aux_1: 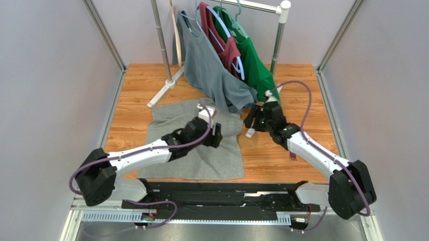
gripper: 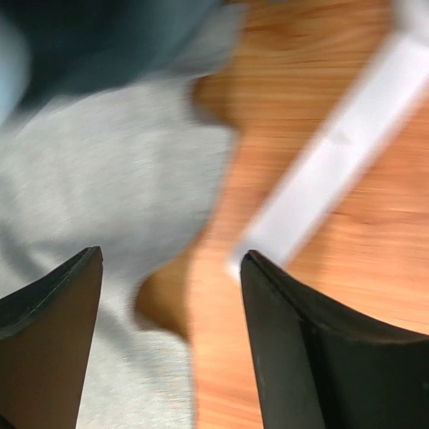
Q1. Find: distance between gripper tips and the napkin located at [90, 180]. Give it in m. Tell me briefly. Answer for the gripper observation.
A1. About 0.166 m.

